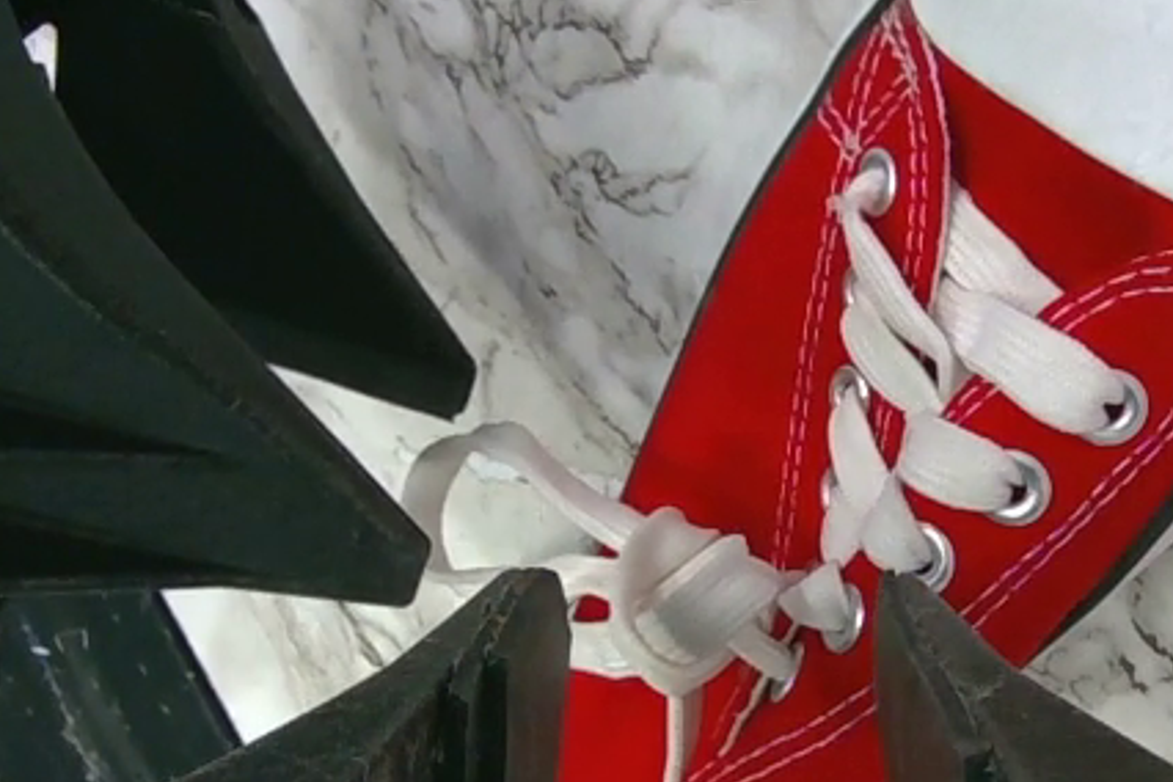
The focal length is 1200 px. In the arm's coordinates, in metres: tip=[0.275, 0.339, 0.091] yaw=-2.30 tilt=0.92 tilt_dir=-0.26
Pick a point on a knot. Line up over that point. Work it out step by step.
Knot: at (687, 593)
Where the gripper would land: (807, 564)
Offset right in the picture ≈ -0.017 m
Offset up in the picture ≈ -0.005 m
Picture right, in the arm's axes = (cos(yaw), sin(yaw)) = (cos(-2.30), sin(-2.30)) = (-0.666, -0.746)
Picture up, in the arm's axes = (-sin(yaw), cos(yaw)) = (0.746, -0.666)
Move = offset right × picture right + offset up × picture up = -0.017 × (-0.666, -0.746) + (-0.005) × (0.746, -0.666) = (0.008, 0.016) m
New position = tip + move = (0.275, 0.339) + (0.008, 0.016) = (0.283, 0.355) m
Distance to move = √(0.008² + 0.016²) = 0.018 m
Lined up before moving (within 0.02 m)? 0.018 < 0.02, so yes
